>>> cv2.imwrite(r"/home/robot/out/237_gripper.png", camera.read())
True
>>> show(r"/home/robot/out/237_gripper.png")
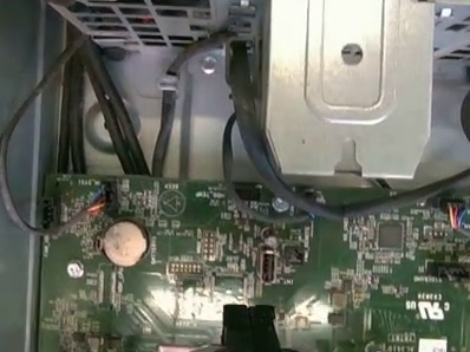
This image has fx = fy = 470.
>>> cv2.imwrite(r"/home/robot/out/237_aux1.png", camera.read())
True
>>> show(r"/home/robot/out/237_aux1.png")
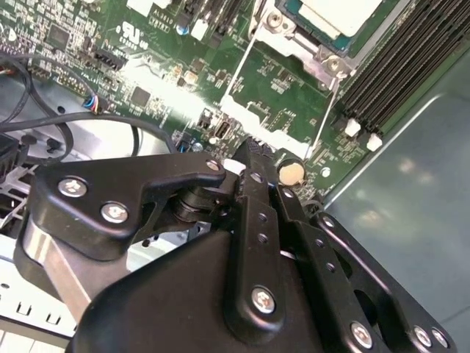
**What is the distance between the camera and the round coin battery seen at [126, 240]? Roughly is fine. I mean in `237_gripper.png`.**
21 cm

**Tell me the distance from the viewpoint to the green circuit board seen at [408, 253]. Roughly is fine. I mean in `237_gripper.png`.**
22 cm

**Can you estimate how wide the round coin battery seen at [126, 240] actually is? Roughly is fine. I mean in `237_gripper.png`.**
2 cm

